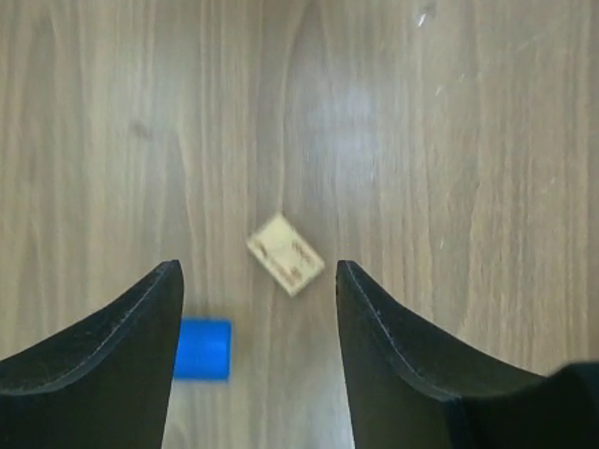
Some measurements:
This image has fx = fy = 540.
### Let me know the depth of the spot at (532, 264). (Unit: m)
0.260 metres

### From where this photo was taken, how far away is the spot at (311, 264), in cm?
24.9 centimetres

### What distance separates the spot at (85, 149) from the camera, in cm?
26.4 centimetres

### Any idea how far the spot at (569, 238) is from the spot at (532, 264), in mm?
22 millimetres

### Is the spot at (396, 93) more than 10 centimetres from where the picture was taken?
yes

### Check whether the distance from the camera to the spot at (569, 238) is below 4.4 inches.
no

